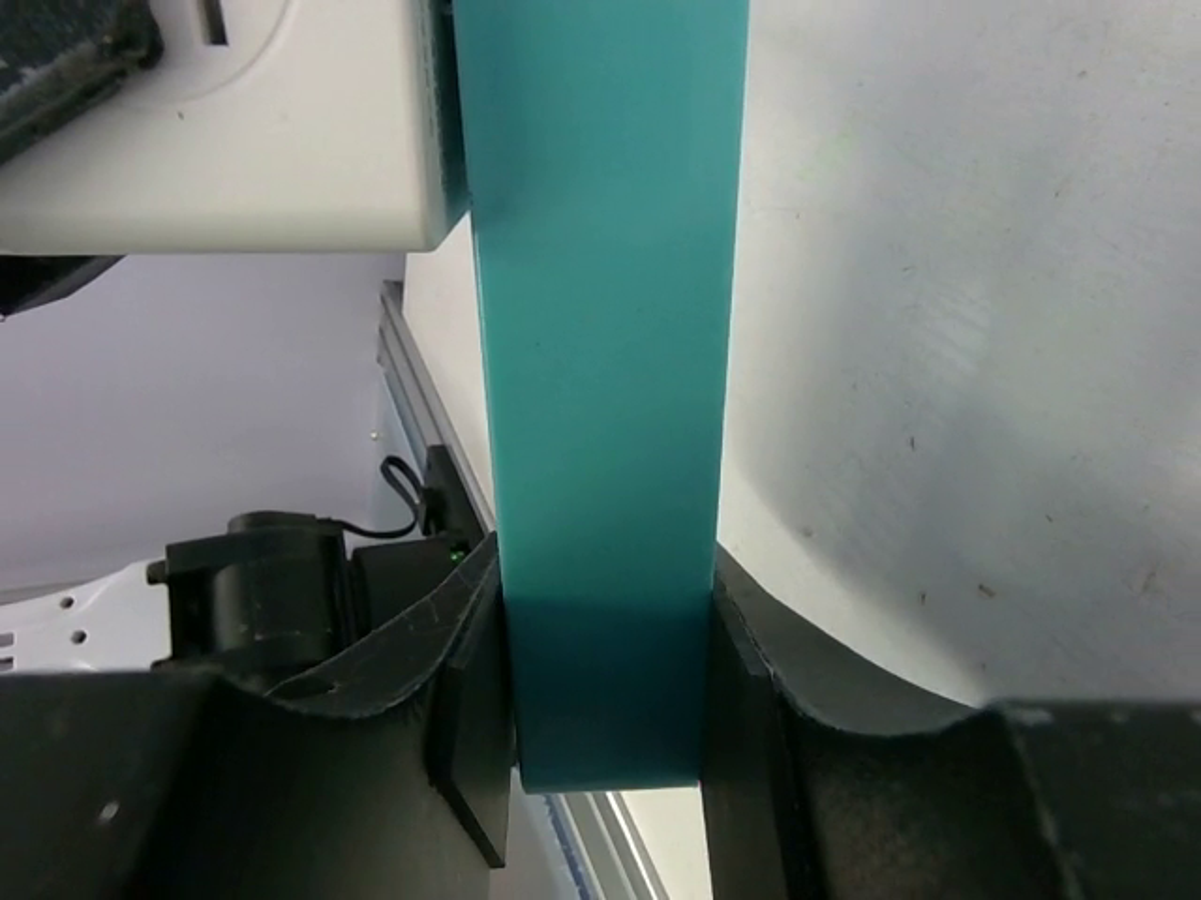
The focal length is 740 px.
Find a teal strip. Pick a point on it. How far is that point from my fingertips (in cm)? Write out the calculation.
Where the fingertips would meet: at (608, 550), depth ≈ 14.9 cm
Teal strip: at (603, 104), depth ≈ 8.0 cm
Forward = object depth - fingertip depth = 8.0 - 14.9 = -6.9 cm
Right of the fingertips ≈ 0.0 cm
Down from the fingertips ≈ -5.7 cm
Total distance = sqrt(forward^2 + right^2 + down^2) = sqrt((-6.9)^2 + 0.0^2 + (-5.7)^2) = 8.9 cm
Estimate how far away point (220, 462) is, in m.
0.636
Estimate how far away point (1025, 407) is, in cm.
13.4
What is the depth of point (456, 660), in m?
0.084
